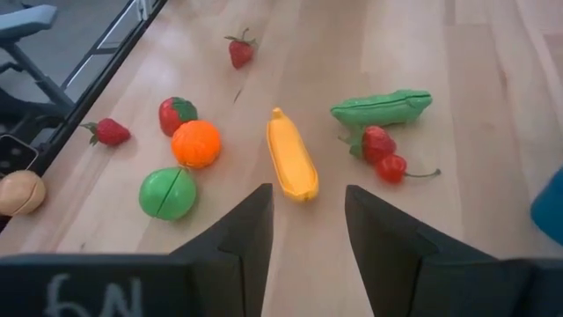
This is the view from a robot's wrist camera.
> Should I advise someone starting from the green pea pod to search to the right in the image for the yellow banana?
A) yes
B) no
B) no
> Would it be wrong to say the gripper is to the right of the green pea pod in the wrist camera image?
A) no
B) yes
B) yes
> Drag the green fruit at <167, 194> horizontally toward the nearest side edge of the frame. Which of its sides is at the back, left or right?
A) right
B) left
A) right
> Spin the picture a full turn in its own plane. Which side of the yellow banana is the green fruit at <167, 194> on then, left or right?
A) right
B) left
B) left
